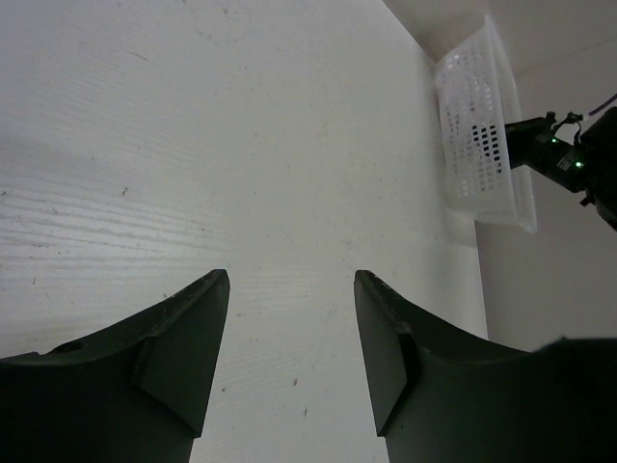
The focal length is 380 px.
Work out how far the point at x=268, y=229 is from the point at x=365, y=56.
a) 30.3cm b) 145.3cm c) 66.3cm d) 13.8cm
Answer: a)
What depth does the camera see the point at x=365, y=56 at?
a) 47.1cm b) 99.1cm c) 68.3cm
Answer: a)
Judge whether the point at x=101, y=144 lies more than 30cm away from the camera.
a) Yes b) No
Answer: b)
How far away from the viewer does the point at x=406, y=138 sit?
a) 24.7cm b) 53.9cm
Answer: b)
Estimate how far from the lens the point at x=156, y=74 is.
a) 33.4cm b) 23.5cm
Answer: b)
What's the z-distance of the point at x=475, y=77 from the camera?
a) 89.8cm b) 60.9cm c) 41.3cm
Answer: b)
